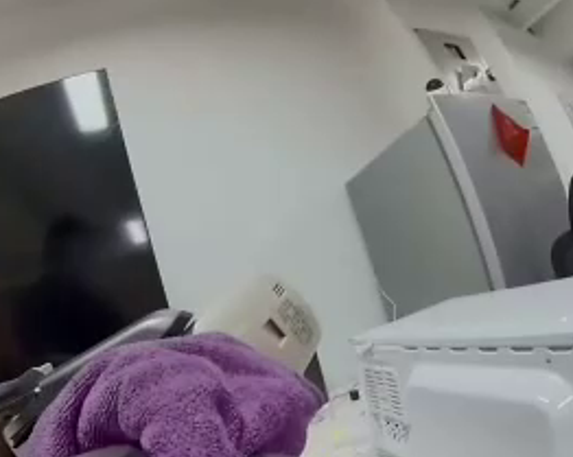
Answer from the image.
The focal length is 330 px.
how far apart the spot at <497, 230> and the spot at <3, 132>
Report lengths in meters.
1.16 meters
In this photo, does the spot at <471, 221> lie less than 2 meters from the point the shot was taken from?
Yes
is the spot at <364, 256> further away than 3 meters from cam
No
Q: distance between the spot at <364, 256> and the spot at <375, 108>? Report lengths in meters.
0.74 meters
